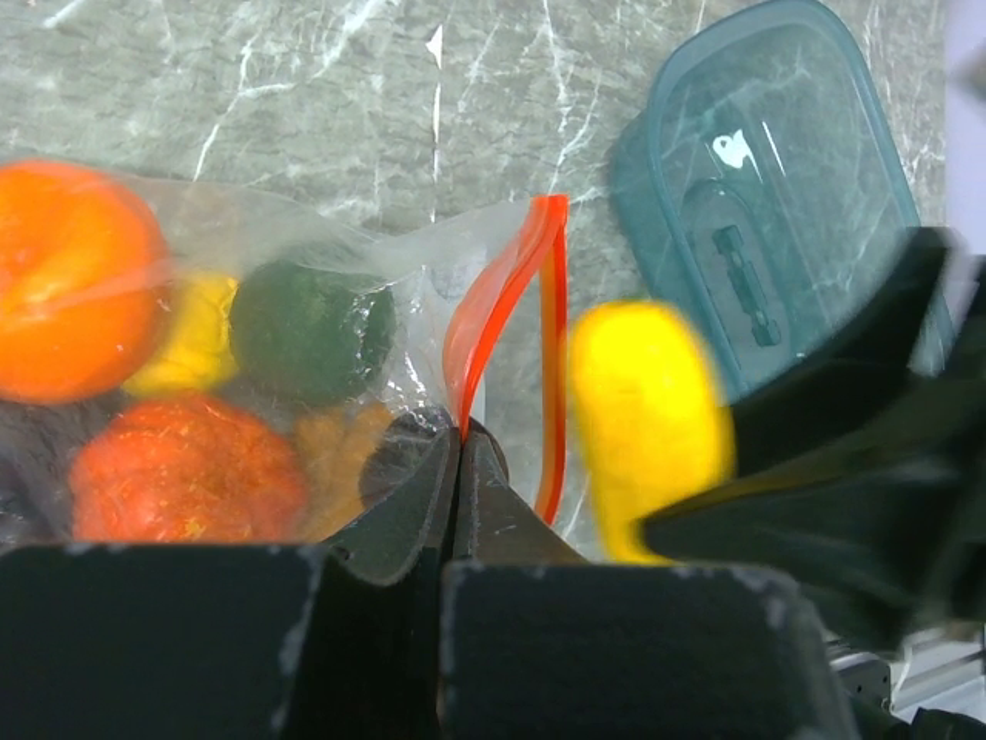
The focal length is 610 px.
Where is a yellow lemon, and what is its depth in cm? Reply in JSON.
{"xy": [193, 361], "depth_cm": 24.0}
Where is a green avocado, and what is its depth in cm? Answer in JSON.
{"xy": [313, 330], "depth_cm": 26.4}
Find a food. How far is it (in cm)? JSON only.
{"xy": [83, 253], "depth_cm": 20.8}
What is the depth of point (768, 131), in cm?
50.6
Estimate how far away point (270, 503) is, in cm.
22.3
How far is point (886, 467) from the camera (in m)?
0.142
